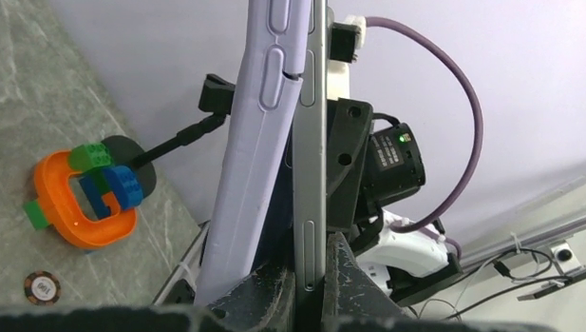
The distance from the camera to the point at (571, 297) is 101.0 cm.
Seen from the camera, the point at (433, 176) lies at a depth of 80.1 cm.
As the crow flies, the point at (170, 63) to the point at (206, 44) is 7.4 cm.
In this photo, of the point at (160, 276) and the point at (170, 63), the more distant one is the point at (170, 63).
